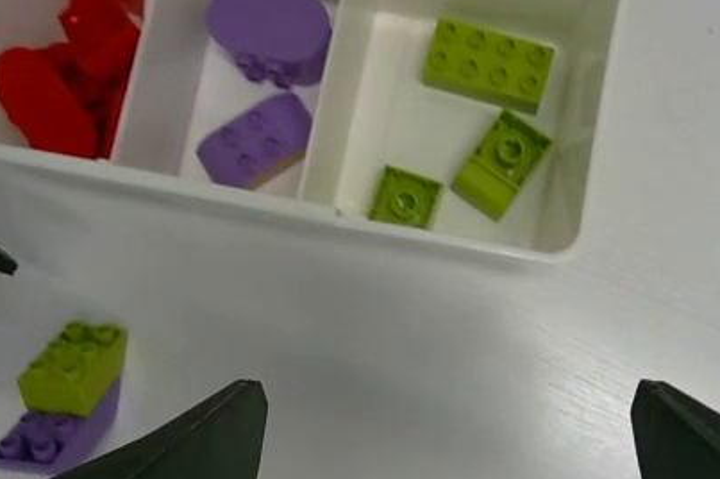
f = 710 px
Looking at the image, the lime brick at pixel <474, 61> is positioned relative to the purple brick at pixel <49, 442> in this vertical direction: up.
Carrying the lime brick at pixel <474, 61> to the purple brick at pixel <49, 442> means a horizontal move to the left in the frame.
